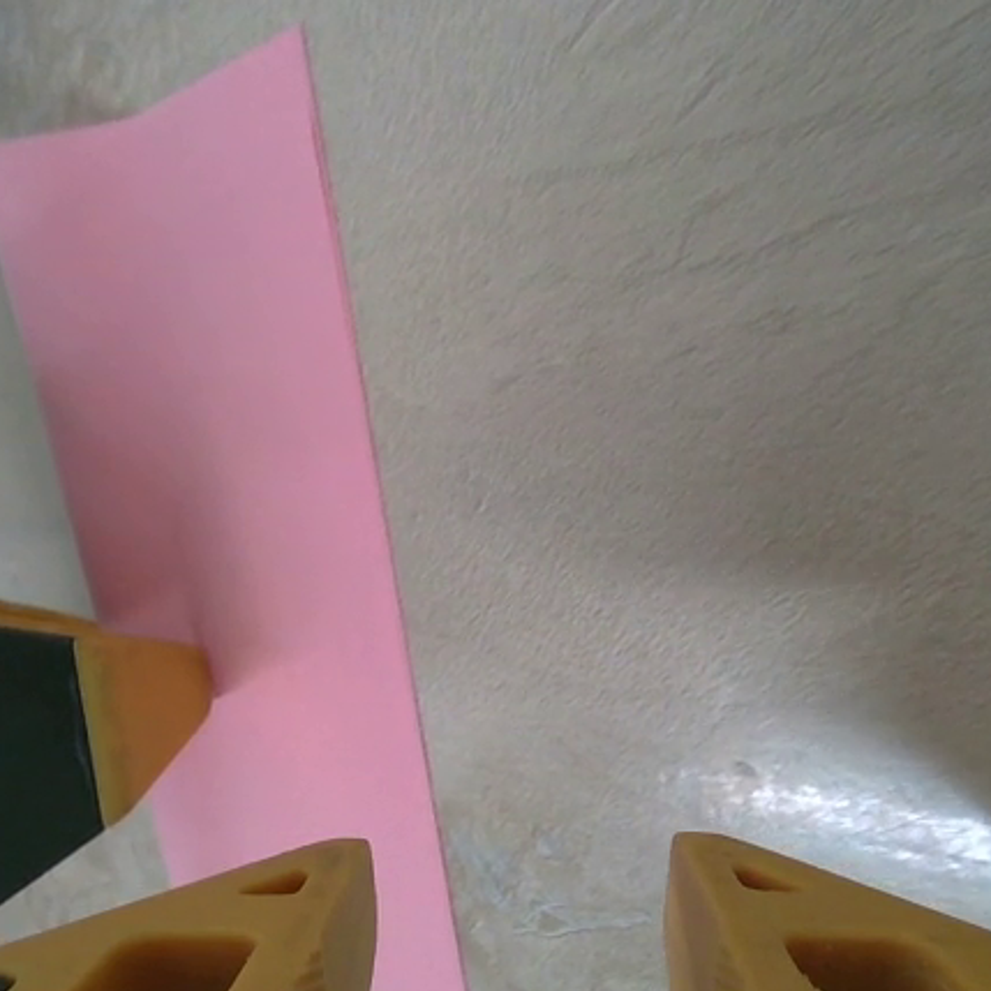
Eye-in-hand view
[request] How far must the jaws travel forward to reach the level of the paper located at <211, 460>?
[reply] Roughly 10.2 centimeters ahead of the tips.
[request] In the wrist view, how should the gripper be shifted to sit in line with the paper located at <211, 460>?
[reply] Slide 6.3 centimeters to the left and 0.6 centimeters up.
